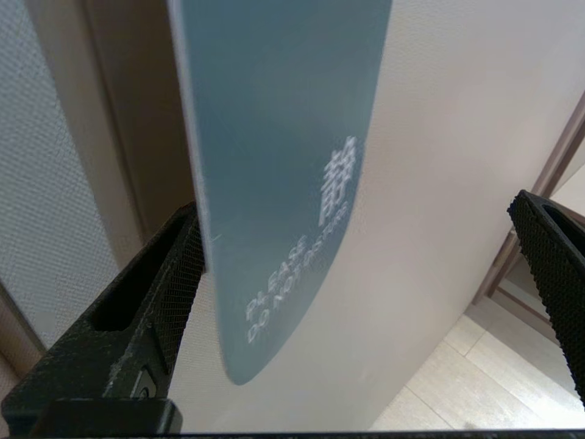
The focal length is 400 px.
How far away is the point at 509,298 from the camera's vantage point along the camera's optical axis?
103.8 cm

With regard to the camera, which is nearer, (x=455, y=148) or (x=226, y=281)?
(x=226, y=281)

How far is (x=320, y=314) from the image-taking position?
346 millimetres

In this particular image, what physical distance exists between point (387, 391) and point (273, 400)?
0.517 m

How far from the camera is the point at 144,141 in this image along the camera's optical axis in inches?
5.48

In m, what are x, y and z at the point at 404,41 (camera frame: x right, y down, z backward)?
(0.062, -0.098, -0.215)

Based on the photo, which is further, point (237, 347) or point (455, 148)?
point (455, 148)

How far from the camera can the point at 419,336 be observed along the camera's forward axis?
75.5cm

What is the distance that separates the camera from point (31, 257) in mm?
138

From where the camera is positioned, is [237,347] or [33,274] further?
[33,274]

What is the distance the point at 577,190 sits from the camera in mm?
893

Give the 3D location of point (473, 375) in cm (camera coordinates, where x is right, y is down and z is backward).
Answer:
(44.9, 39.0, -94.0)

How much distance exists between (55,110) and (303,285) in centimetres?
9.4

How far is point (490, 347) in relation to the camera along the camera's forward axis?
3.234 ft

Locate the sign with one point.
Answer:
[280, 171]

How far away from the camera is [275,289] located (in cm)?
12.2

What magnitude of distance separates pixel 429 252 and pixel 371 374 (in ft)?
0.810

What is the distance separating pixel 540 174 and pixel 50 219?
0.907m
